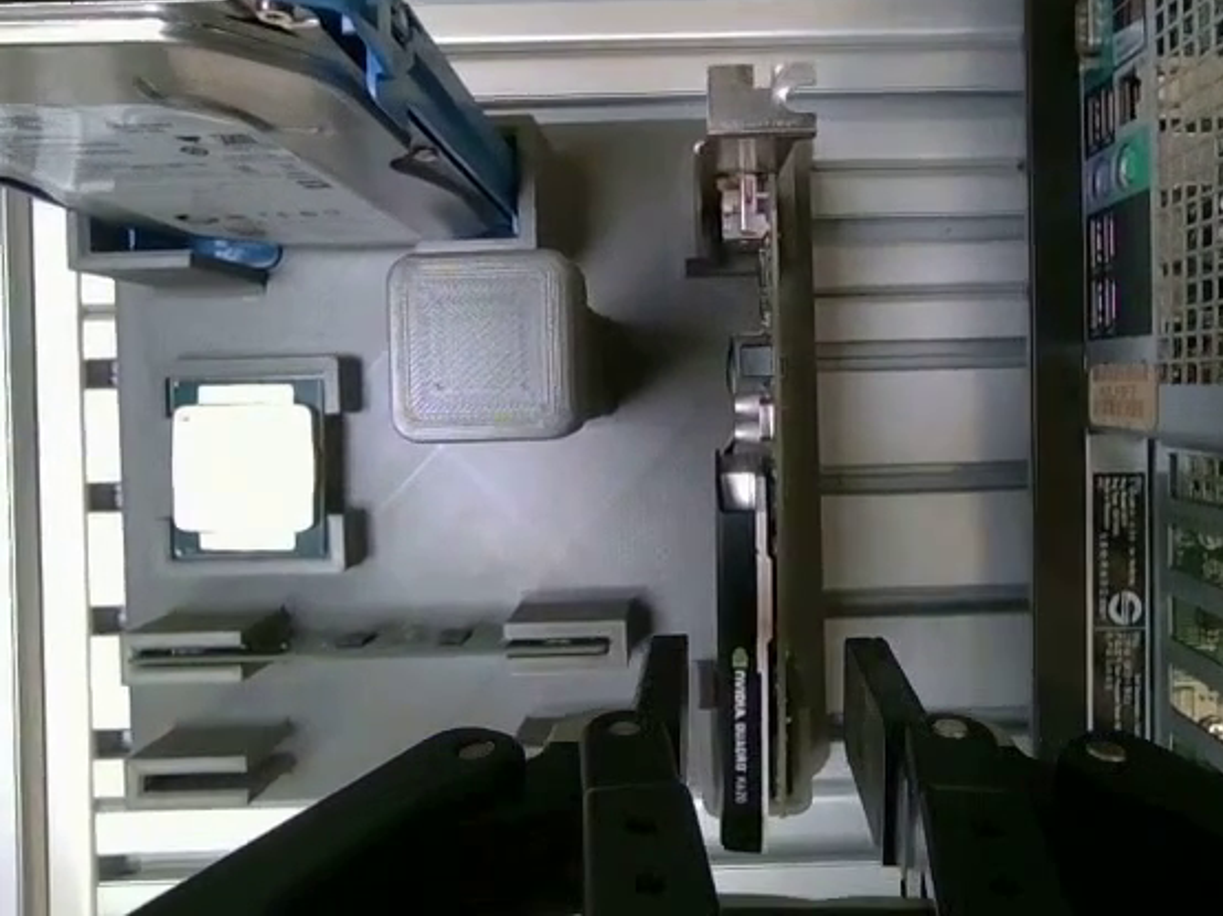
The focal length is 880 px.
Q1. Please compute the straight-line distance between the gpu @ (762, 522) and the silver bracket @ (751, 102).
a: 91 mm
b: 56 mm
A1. a

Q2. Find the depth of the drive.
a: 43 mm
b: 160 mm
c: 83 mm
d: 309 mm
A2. b

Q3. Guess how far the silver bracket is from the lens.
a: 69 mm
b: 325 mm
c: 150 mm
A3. c

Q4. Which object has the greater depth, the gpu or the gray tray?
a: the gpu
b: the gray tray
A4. b

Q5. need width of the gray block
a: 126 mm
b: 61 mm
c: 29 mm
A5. c

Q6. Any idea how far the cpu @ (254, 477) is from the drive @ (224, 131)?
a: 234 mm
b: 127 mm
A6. b

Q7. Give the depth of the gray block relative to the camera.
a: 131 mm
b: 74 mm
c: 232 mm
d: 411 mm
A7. a

